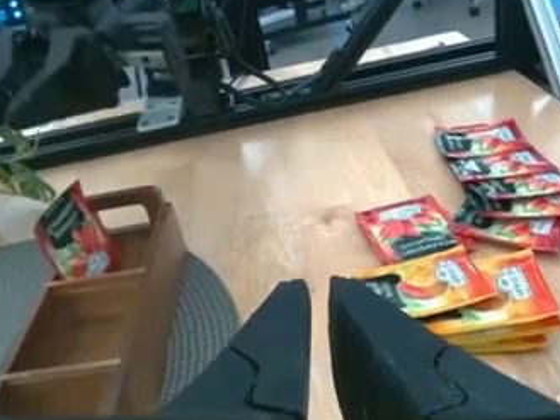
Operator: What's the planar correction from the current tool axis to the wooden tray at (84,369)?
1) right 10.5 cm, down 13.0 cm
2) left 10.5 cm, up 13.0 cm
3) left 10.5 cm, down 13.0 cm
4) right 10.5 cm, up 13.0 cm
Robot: 3
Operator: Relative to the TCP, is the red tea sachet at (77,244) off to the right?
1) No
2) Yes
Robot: 1
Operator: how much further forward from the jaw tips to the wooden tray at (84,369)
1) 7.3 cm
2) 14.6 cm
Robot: 2
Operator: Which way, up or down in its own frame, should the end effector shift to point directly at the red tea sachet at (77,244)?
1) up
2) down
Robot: 2
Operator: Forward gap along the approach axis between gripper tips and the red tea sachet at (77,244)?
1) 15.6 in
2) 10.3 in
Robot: 2
